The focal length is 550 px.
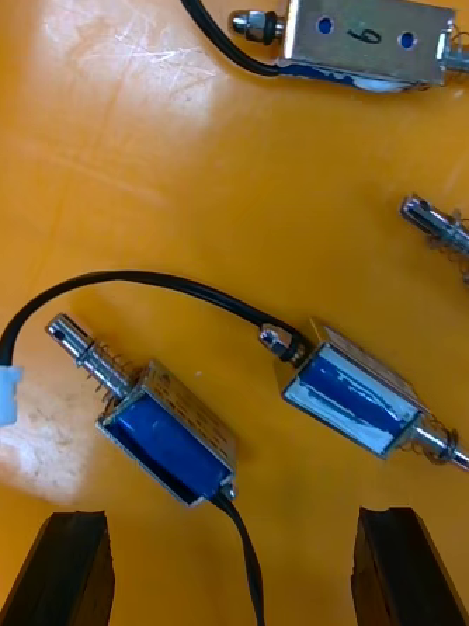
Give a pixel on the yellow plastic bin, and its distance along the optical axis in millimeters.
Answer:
(68, 141), 113 millimeters

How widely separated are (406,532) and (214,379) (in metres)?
0.053

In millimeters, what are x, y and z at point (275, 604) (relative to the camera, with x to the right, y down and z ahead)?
(11, 77, 153)

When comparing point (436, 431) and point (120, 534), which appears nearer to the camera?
point (436, 431)

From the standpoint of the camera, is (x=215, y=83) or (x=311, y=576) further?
(x=311, y=576)

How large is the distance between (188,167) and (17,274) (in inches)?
1.78

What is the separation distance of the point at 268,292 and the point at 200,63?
5.0 centimetres

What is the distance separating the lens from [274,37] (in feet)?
0.317

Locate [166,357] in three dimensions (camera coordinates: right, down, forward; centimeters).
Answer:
(-1.6, 1.0, 12.9)

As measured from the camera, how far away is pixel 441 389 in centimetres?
13.1

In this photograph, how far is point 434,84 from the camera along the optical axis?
9.6 cm

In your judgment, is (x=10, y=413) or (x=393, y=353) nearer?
(x=10, y=413)

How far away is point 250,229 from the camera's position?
11.8cm

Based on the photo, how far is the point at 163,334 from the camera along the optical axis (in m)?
0.127

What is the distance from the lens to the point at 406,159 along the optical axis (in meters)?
0.113

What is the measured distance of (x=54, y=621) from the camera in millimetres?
81

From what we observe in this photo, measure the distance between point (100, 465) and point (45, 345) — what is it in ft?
0.110

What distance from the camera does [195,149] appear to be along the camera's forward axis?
0.113 m
